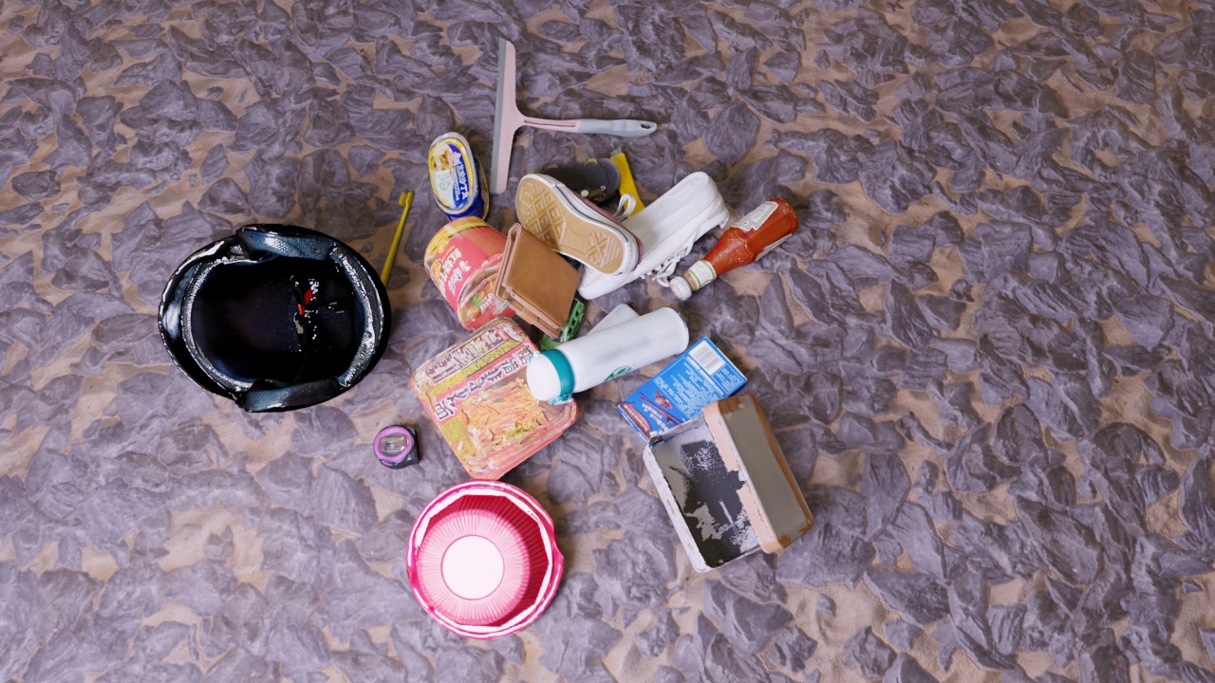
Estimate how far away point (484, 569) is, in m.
0.999
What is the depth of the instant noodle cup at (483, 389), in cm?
113.7
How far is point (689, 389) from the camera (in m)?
1.146
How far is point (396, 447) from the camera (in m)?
1.118
